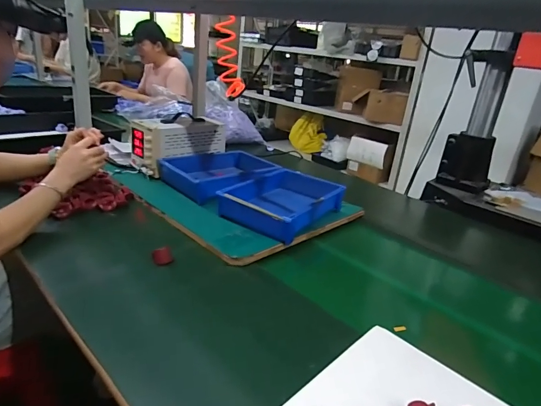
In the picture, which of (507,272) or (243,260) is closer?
(243,260)

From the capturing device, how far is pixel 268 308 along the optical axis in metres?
0.644

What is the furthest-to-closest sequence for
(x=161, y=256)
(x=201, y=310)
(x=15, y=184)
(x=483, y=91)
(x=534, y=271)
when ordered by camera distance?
(x=483, y=91) → (x=534, y=271) → (x=15, y=184) → (x=161, y=256) → (x=201, y=310)

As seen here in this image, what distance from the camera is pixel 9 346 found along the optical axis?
817mm

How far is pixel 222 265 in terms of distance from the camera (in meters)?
0.720

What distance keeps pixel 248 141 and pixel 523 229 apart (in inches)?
42.09

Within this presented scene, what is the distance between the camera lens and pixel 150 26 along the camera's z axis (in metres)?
2.123

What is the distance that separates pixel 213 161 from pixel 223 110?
49.4 centimetres

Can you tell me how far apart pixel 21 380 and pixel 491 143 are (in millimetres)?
1507

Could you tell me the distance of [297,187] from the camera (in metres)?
1.056

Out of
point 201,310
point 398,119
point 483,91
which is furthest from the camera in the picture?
point 398,119

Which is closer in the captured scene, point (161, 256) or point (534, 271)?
point (161, 256)

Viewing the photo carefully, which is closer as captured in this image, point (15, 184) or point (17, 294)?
point (17, 294)

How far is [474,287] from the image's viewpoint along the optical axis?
4.031 feet

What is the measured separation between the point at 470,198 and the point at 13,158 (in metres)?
1.311

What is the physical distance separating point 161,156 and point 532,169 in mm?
2324

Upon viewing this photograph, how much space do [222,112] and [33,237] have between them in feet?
3.220

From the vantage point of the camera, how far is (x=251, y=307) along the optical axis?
2.108ft

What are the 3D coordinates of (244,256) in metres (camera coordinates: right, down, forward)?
(-0.052, 0.109, 0.742)

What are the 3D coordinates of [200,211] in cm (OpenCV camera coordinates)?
(-17.4, 2.2, 92.0)

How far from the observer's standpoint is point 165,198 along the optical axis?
983 millimetres

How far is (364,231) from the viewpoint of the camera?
3.395 feet

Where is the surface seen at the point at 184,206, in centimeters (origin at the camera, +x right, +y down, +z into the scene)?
(-21.9, 0.8, 94.6)
